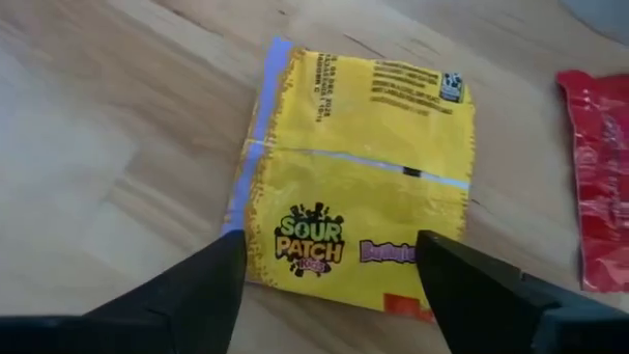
With sorted(objs, key=lambda o: -o.x), would the red packet near column 593, row 177 appear before or after a detection at the image's centre column?

before

Suppose the red packet near column 593, row 177 leans over sideways onto the yellow candy packet near column 354, row 197. Which side of the red packet near column 593, row 177 should be propped, left or right, camera's view?

left

